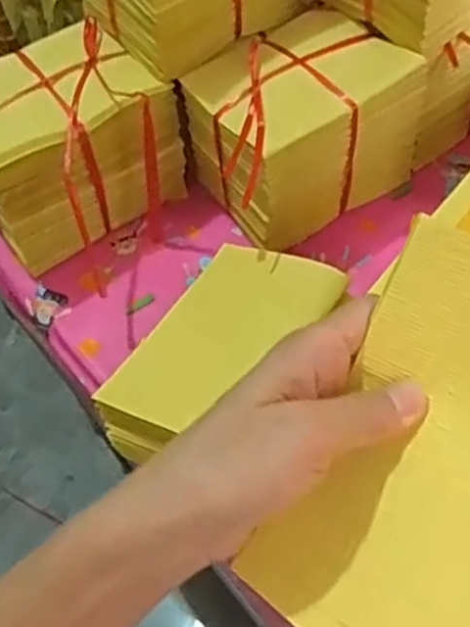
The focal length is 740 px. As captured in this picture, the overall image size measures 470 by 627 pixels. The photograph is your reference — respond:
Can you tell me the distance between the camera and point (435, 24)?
1.783 feet

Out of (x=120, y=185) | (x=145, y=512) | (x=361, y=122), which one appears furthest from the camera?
(x=120, y=185)

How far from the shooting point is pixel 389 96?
0.555 metres

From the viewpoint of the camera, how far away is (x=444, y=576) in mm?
264

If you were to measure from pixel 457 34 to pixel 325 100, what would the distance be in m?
0.135

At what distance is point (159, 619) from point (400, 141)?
0.851 m

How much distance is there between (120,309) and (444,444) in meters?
0.374

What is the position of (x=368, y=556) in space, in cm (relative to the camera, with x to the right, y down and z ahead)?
(5.0, 9.0, 27.9)

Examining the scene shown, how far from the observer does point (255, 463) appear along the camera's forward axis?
10.37 inches

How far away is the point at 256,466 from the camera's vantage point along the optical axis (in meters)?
0.263

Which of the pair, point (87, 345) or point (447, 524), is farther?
point (87, 345)

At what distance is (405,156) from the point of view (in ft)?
2.078

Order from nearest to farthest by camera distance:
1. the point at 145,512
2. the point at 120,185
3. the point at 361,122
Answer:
the point at 145,512, the point at 361,122, the point at 120,185

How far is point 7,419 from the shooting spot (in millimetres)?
1413

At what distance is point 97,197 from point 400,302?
368 mm

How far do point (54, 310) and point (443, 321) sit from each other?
403 mm

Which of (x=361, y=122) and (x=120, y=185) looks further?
(x=120, y=185)

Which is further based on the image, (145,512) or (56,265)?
(56,265)

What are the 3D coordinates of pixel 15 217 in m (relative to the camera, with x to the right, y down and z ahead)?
(-0.172, -0.076, 0.575)

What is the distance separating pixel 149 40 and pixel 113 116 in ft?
0.209

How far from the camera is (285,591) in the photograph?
0.304 metres

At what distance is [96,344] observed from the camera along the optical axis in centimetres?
59.6

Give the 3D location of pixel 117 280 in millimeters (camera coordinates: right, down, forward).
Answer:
(-98, -28, 621)
